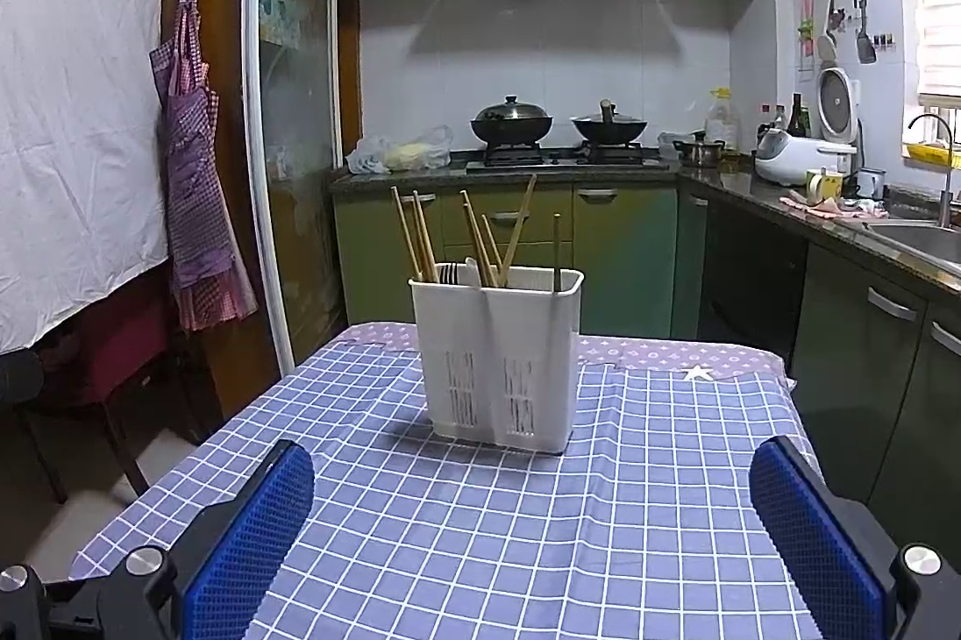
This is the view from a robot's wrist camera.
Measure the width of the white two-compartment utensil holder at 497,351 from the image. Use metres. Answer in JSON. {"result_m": 0.141}
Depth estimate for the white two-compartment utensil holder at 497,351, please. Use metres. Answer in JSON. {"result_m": 0.454}
